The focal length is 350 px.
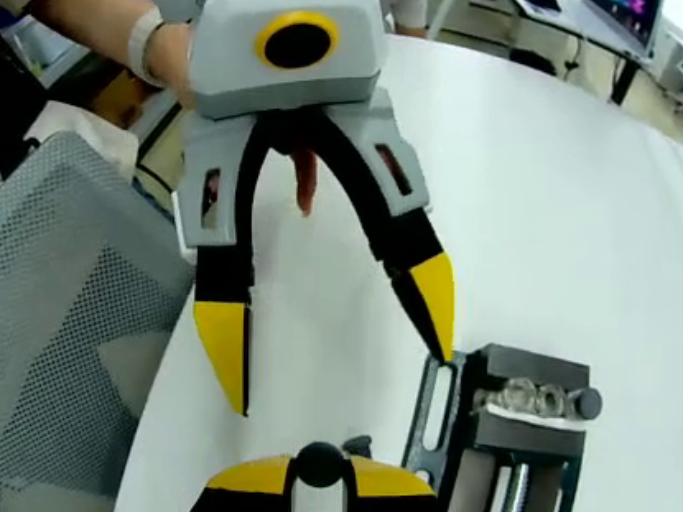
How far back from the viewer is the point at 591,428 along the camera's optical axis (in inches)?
7.64

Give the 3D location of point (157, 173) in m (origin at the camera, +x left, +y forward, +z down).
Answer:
(0.816, 1.387, -0.391)

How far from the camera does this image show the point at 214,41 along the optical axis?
93mm

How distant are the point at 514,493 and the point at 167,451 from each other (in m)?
0.224

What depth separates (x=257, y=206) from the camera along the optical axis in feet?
0.973

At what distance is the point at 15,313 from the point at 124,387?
4.40 inches

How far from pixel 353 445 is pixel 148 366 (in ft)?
0.601

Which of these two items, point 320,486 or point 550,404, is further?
point 550,404

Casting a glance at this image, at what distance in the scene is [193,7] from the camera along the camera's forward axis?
9.4 centimetres

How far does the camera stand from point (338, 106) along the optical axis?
14.5cm

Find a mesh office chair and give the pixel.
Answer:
(13, 366)

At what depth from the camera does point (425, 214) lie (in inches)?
5.85

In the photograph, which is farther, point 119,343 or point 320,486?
point 119,343

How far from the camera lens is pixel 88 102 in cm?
102.0

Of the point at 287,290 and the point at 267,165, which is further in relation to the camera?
the point at 267,165

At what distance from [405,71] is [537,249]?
0.297m

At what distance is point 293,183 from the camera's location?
0.310m

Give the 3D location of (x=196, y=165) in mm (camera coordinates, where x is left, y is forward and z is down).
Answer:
(58, 131, -38)
